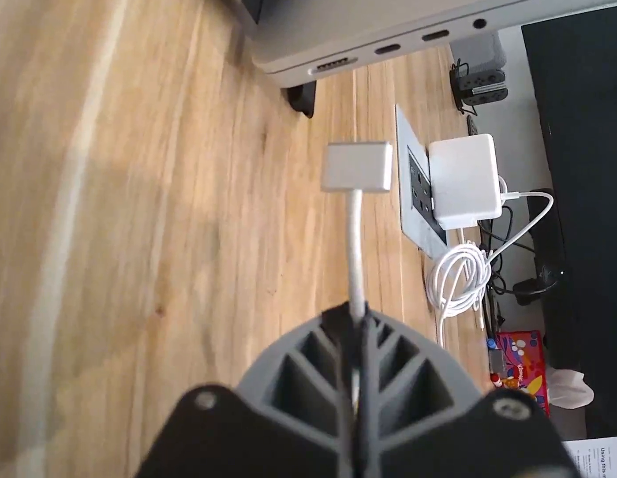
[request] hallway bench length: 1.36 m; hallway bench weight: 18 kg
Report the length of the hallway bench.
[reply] 1.36 m
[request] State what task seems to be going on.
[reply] plugging a charger into a laptop
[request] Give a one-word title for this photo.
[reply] Charging
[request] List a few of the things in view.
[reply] laptop, charging cable, power adapter, outlet panel, wooden table
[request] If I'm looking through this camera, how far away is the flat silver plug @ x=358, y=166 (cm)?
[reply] 10.9 cm
